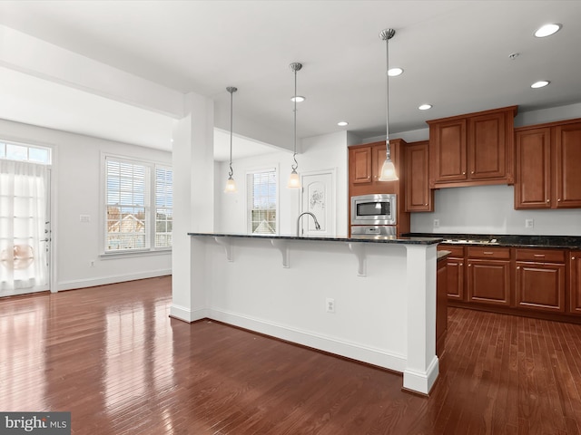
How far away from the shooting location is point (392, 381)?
7.86ft

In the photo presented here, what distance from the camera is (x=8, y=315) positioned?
3994 millimetres

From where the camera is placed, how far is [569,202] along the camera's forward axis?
397cm

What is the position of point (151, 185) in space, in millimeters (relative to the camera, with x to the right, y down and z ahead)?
(-3096, -716, 6973)

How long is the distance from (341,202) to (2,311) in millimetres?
5225

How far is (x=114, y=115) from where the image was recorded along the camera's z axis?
4707 millimetres

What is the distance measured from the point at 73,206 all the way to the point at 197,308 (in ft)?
12.0

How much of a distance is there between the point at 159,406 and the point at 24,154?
5.29 m

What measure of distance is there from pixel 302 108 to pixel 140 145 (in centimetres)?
398

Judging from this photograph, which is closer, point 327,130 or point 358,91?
point 358,91

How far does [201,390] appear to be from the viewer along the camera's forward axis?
224 cm

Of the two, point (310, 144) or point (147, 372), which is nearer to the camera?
point (147, 372)

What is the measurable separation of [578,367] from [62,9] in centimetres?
493

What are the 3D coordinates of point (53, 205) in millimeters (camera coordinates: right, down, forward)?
(-4154, -214, 5492)

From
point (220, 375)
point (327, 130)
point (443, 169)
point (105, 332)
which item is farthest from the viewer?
point (327, 130)

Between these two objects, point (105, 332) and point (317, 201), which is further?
point (317, 201)

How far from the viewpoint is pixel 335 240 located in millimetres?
2625

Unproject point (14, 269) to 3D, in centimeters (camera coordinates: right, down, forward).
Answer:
(-443, 84, 503)

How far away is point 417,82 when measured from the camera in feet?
11.7

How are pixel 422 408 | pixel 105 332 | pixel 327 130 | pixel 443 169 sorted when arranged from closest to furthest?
pixel 422 408 < pixel 105 332 < pixel 443 169 < pixel 327 130

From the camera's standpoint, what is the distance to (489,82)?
356cm

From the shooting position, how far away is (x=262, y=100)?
4137 mm

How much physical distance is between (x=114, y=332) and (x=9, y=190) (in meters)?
3.44
